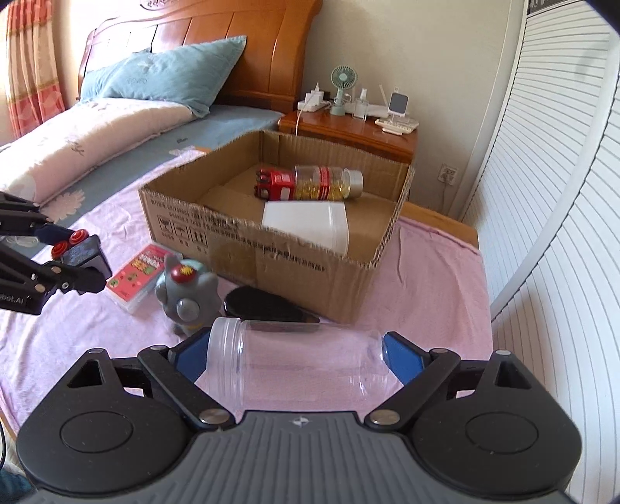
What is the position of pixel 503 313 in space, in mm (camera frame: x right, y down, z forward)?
(456, 106, 533)

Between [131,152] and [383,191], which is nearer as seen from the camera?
[383,191]

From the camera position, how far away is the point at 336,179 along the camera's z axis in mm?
363

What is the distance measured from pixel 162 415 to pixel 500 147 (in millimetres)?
1223

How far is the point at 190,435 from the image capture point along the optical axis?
0.050 metres

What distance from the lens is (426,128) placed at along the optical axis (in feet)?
3.541

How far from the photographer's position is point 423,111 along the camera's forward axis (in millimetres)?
1035

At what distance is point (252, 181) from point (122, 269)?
0.228 metres

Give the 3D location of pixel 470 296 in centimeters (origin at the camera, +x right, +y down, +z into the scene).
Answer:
(19.8, 3.6, 29.9)

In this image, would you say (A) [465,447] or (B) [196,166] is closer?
(A) [465,447]

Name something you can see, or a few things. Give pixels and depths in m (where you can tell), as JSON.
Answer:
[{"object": "black case", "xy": [267, 306], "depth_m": 0.257}, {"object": "cardboard box", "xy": [364, 268], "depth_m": 0.206}, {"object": "card pack", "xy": [136, 277], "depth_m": 0.266}, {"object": "clear plastic jar", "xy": [302, 361]}, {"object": "red toy car", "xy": [271, 182], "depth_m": 0.359}, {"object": "white container", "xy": [306, 223], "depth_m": 0.275}]

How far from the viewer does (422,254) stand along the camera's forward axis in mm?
348

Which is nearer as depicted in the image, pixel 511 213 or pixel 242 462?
pixel 242 462

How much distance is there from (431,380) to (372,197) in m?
0.377

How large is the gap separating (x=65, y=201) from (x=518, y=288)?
1063mm

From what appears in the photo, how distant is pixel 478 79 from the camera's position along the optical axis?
2.754 ft

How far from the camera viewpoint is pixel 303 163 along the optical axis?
0.440 meters

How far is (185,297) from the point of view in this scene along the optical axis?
196mm
